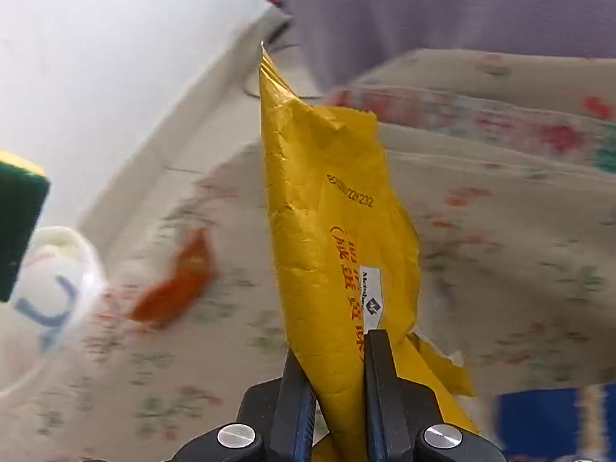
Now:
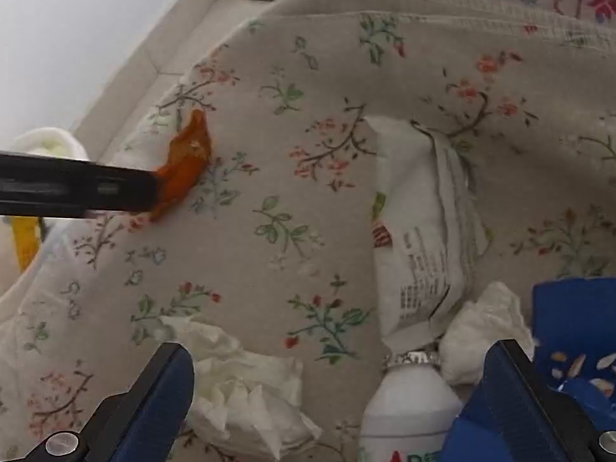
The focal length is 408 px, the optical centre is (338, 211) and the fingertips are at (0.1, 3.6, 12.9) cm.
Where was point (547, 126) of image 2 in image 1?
[510, 253]
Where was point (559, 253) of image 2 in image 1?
[527, 362]
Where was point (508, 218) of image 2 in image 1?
[480, 331]
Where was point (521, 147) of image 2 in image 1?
[491, 269]
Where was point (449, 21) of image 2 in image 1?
[422, 159]
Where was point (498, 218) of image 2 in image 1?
[471, 332]
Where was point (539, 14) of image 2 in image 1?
[501, 152]
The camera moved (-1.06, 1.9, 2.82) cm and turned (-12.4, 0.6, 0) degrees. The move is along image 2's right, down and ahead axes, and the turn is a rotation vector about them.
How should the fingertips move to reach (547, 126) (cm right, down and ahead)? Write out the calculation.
Match in image 1: (510, 253)
Lens distortion: too large to triangulate
Estimated depth ~ 16.9 cm
Right of the camera ~ 9.7 cm
Down from the camera ~ -4.0 cm
Offset = (right, down, depth) - fingertips = (9.7, -4.0, 16.9) - (0.1, 3.6, 12.9) = (9.6, -7.6, 4.0) cm
Would closing now pinch that exact spot? no
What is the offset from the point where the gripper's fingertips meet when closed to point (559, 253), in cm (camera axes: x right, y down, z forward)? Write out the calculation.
Match in image 1: (527, 362)
Lens distortion: large, but it mostly cancels out here
Corrected for the turn = (527, 362) rotated by (12.4, -0.6, 0) degrees = (512, 267)
Parallax in x = 512 - 559 = -47 px
Pixels from centre = 512 - 338 = 174 px
Depth = (focal length * move right - pixels from centre * move ahead) / parallax = (408 * (-1.06) - 174 * 2.82) / (-47) = (-432.48 - 490.68) / (-47) = -923.16 / (-47) = 19.6 cm
Right of the camera ~ 11.9 cm
Down from the camera ~ 2.2 cm
Offset = (right, down, depth) - fingertips = (11.9, 2.2, 19.6) - (0.1, 3.6, 12.9) = (11.8, -1.4, 6.7) cm
Would closing now pinch that exact spot? no
